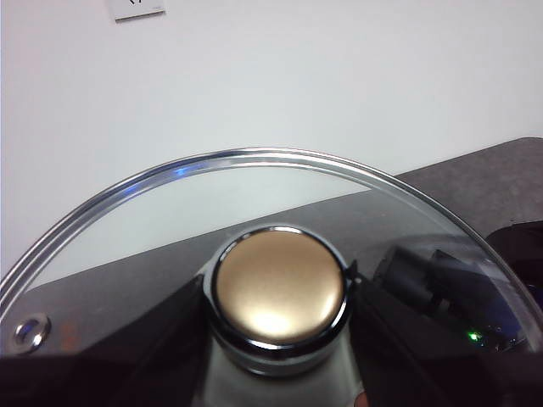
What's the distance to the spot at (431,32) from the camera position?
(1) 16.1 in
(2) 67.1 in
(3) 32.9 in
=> 3
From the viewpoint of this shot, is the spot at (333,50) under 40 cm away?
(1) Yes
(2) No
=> 2
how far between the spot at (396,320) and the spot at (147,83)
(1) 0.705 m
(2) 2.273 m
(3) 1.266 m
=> 1
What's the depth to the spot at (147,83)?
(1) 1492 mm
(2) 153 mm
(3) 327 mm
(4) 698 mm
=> 4
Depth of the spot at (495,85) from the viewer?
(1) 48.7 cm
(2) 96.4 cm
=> 2
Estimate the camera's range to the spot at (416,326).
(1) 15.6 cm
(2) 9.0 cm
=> 2
